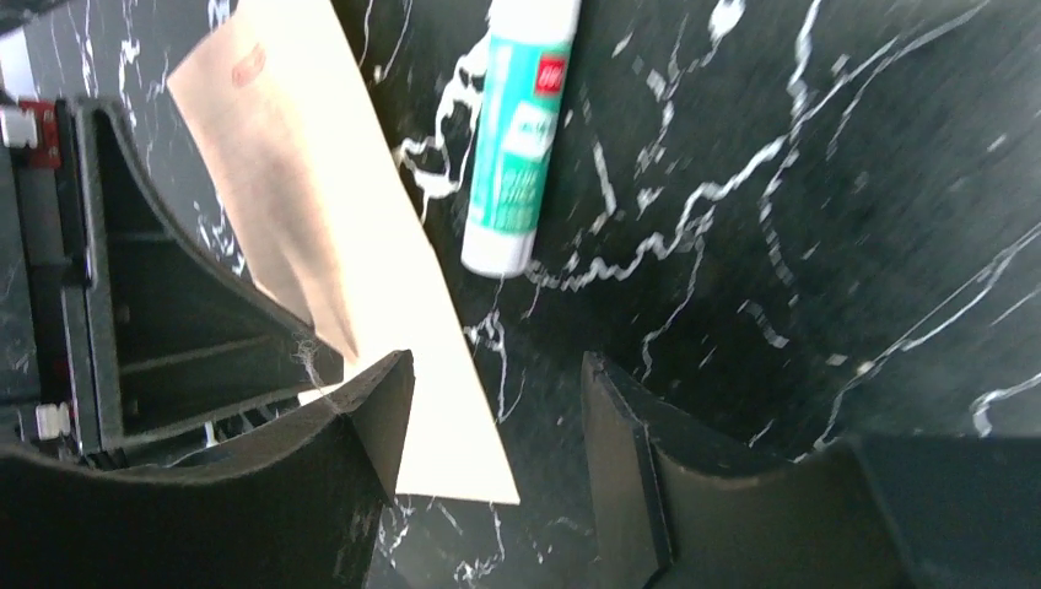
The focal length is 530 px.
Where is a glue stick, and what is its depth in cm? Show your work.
Position in the image: (533, 91)
Edge pixels: (478, 132), (551, 140)
Size in the image = √((551 − 478)² + (140 − 132)²) = 73 px
True size ≈ 1.8 cm
Distance from the camera = focal length × true size ÷ size in the image = 530 × 1.8 ÷ 73 = 13.1 cm
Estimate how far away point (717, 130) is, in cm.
11.7
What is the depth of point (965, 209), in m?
0.096
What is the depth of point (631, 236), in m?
0.138
